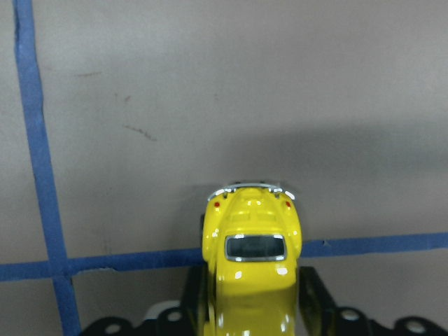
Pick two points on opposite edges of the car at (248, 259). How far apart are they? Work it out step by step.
Actual size ≈ 4.2 cm
Edge pixels: (204, 259), (297, 259)
Apparent size = 297 - 204 = 93 px
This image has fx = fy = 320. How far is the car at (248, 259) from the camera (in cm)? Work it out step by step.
Depth = focal length * actual size / apparent size = 320 * 4.2 / 93 = 14.5 cm
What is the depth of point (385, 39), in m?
0.167
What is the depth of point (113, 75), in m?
0.164
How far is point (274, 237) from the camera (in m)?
0.143
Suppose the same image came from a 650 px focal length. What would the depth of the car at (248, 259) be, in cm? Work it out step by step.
Depth = focal length * actual size / apparent size = 650 * 4.2 / 93 = 29.4 cm
